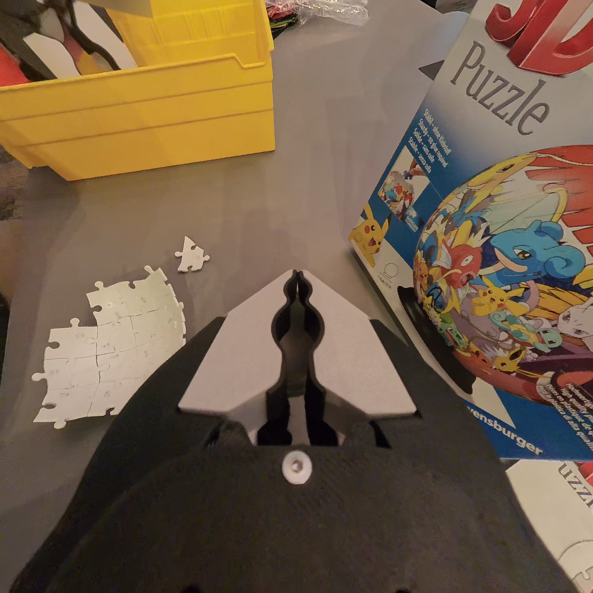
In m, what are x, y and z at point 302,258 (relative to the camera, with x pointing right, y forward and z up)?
(0.006, 0.248, 0.038)

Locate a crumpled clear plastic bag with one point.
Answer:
(321, 9)

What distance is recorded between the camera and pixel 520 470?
16.3cm

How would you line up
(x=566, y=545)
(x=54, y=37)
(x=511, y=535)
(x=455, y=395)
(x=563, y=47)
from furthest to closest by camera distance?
1. (x=54, y=37)
2. (x=566, y=545)
3. (x=563, y=47)
4. (x=455, y=395)
5. (x=511, y=535)

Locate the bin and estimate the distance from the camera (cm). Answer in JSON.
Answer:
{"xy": [144, 122], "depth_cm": 25.9}

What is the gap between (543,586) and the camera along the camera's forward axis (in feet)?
0.13

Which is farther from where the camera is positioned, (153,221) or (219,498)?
(153,221)

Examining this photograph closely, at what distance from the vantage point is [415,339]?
189 mm

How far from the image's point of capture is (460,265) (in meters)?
0.15

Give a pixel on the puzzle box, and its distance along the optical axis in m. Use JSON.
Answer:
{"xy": [481, 224], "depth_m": 0.131}

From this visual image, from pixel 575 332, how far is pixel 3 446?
1.192 feet

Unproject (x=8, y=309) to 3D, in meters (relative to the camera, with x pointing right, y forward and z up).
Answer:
(-0.291, 0.251, -0.013)

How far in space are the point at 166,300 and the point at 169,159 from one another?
20.3cm

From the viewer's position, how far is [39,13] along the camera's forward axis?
234 mm

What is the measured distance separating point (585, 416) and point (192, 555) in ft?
0.53

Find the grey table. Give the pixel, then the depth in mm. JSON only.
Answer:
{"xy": [256, 208], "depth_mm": 278}

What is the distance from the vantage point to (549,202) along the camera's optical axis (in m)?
0.10

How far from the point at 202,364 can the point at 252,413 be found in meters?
0.02

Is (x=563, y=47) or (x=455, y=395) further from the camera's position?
(x=563, y=47)

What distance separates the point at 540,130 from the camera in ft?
0.34

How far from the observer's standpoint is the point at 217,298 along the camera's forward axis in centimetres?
23.3
